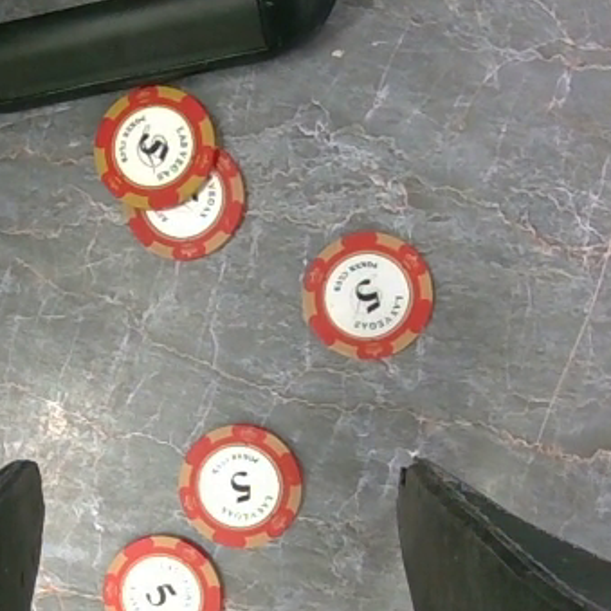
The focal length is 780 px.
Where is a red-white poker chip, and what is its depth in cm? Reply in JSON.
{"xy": [366, 276], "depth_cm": 24.3}
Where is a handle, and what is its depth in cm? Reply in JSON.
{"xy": [217, 22], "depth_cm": 23.1}
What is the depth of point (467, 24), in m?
0.240
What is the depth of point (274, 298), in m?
0.251
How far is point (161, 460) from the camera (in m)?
0.258
